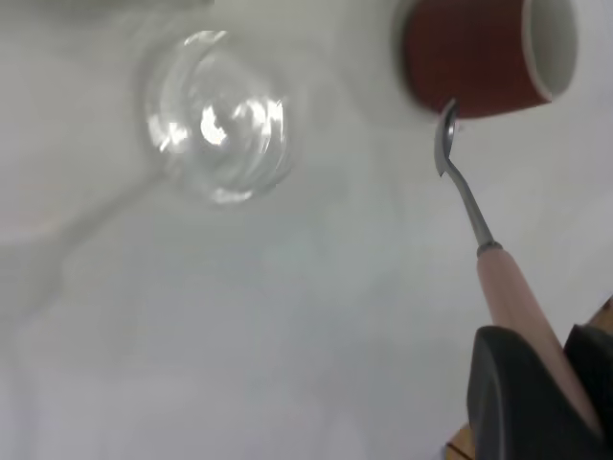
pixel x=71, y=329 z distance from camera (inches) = 10.2
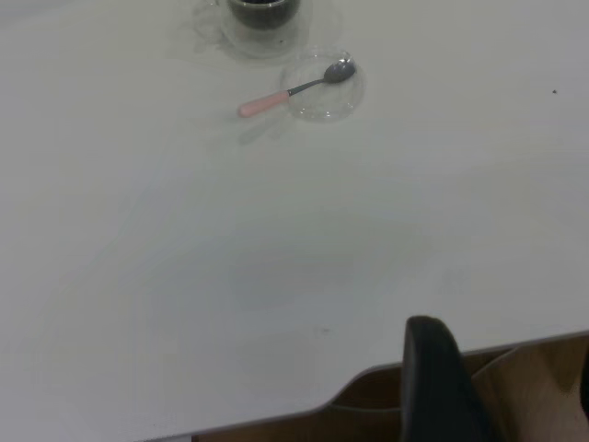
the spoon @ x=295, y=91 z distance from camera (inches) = 23.2
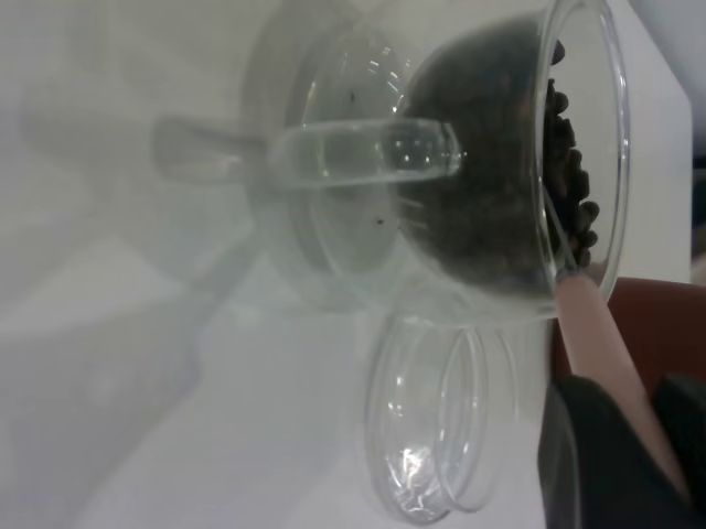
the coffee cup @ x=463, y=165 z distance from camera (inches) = 6.8
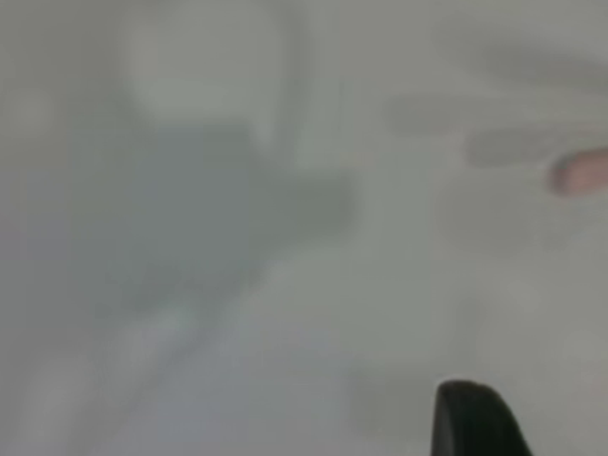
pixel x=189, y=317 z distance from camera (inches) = 11.9
